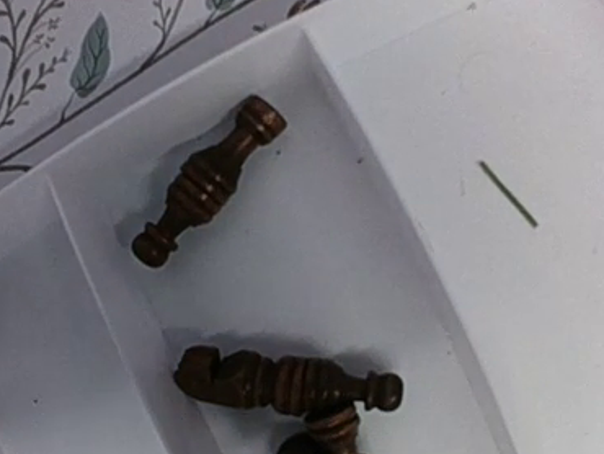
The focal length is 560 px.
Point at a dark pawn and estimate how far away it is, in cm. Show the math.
Pixel: (203, 186)
Edge pixels: (140, 260), (270, 104)
Size in pixels = √((270 − 140)² + (260 − 104)²) = 203 px
Actual size ≈ 5.8 cm
Distance from the camera = focal length × actual size / size in pixels = 560 × 5.8 / 203 = 16.0 cm
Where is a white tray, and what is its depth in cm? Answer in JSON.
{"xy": [598, 364], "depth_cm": 15.0}
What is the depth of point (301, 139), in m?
0.163
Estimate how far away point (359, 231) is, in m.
0.161
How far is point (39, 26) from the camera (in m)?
0.179
